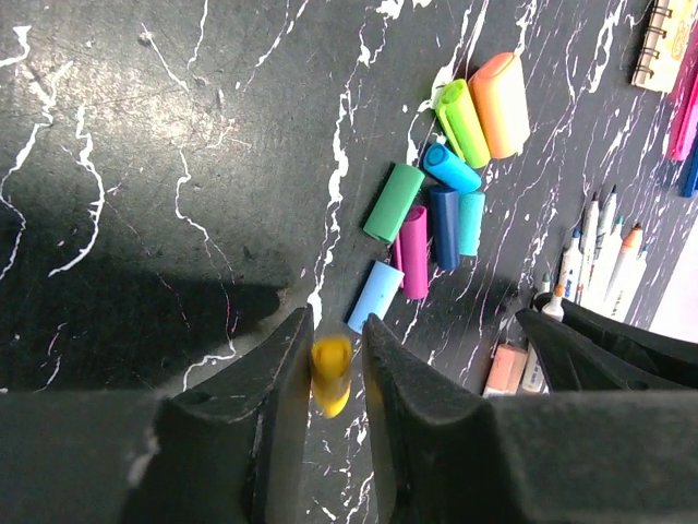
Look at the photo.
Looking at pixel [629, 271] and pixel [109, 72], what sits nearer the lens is pixel [109, 72].
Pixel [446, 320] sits 0.235 m from the camera.
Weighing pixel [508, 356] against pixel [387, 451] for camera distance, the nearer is pixel [387, 451].
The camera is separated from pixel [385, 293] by 0.176 m.
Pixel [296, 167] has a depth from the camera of 0.139 m.
